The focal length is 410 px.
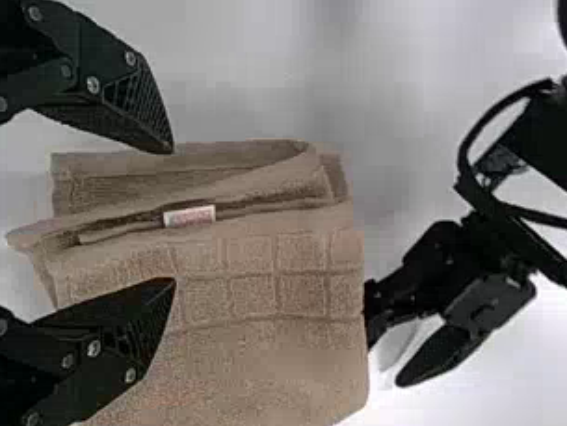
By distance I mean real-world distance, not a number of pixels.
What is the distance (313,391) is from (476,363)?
0.23 m

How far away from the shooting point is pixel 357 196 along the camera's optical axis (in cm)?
31.7

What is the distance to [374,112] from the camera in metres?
0.32

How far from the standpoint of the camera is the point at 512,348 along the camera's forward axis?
432 millimetres

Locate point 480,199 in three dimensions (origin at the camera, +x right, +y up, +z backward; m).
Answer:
(0.126, 0.008, -0.248)

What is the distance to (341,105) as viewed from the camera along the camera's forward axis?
0.30 meters

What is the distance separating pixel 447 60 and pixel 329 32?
11.8 cm

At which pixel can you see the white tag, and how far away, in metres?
(188, 216), 0.244 metres

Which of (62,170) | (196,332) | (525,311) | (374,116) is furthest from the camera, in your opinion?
(525,311)

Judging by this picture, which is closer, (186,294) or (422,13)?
(186,294)

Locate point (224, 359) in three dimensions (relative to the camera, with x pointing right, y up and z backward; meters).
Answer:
(-0.038, -0.096, -0.268)

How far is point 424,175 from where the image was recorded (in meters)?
0.34

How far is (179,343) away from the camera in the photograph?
0.849 feet

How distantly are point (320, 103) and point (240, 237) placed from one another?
118 mm

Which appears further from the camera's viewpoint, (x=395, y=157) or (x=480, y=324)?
(x=395, y=157)

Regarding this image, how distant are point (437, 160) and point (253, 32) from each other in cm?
19.1

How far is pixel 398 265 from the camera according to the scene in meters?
0.35

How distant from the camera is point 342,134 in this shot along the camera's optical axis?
1.010 feet
